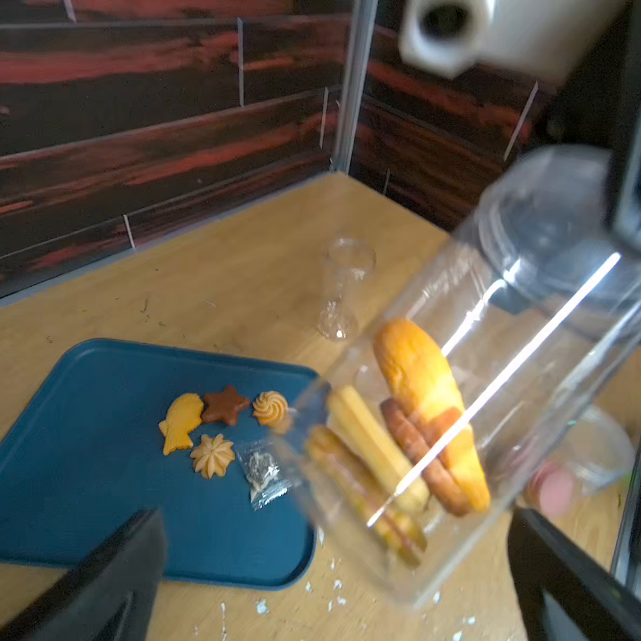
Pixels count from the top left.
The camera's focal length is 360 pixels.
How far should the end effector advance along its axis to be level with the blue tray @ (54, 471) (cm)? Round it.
about 18 centimetres
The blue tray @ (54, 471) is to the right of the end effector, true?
no
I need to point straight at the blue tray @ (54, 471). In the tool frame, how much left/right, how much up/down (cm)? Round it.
26 centimetres to the left; 18 centimetres down
